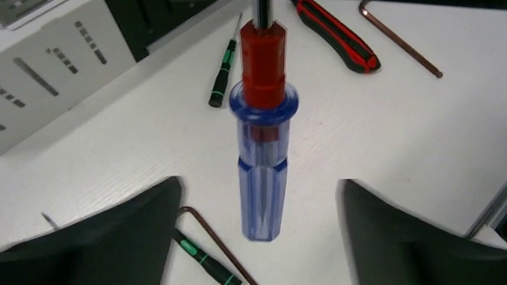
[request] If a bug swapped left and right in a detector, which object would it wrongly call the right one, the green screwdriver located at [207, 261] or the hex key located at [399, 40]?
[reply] the green screwdriver
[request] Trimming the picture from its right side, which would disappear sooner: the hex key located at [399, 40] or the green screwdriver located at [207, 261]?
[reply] the hex key
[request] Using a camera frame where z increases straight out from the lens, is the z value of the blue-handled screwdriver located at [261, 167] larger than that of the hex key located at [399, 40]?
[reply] no
